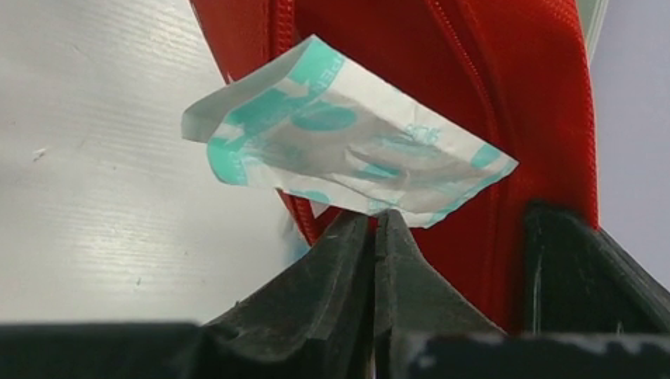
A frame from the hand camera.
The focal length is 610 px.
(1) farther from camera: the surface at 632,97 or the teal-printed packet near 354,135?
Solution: the surface at 632,97
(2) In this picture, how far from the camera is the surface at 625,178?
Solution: 75.8 cm
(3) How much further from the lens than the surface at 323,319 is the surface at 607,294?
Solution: 6.7 cm
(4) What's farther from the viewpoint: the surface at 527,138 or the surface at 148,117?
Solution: the surface at 148,117
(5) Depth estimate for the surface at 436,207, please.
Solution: 15.1 cm
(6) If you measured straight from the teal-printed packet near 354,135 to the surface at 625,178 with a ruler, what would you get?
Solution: 73.5 cm
